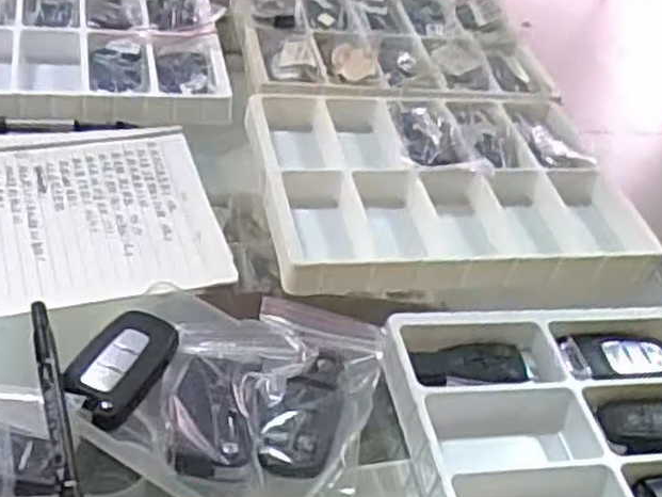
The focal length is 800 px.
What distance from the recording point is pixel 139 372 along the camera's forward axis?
38.0 centimetres

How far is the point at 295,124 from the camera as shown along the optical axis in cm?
58.2

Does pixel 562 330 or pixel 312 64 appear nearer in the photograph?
pixel 562 330

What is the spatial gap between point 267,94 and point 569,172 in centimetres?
21.7

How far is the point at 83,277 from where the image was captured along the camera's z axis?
44.0 cm

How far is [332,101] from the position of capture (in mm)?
587

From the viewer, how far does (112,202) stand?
48.6 cm

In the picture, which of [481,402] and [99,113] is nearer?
[481,402]

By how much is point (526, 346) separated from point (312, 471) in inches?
5.98

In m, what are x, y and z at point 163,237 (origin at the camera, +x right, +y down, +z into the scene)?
(-0.099, -0.007, 0.472)

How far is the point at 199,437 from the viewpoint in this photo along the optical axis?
1.142 ft

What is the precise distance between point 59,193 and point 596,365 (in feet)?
1.084

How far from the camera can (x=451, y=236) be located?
21.77 inches

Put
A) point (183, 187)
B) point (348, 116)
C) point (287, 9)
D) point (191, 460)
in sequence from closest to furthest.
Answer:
point (191, 460) < point (183, 187) < point (348, 116) < point (287, 9)

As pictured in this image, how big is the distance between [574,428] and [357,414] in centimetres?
11.5

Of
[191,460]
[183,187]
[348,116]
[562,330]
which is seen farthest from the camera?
[348,116]

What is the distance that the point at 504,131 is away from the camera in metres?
0.577

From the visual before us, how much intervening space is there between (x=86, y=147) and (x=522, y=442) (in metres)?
0.318

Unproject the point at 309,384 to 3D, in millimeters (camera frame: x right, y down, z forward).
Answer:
(-10, 67, 391)

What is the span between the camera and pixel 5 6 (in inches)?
23.56

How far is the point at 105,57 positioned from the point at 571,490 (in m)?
0.429

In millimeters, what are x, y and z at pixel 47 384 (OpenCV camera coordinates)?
(-125, 60, 346)

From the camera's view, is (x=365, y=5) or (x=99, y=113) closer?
(x=99, y=113)
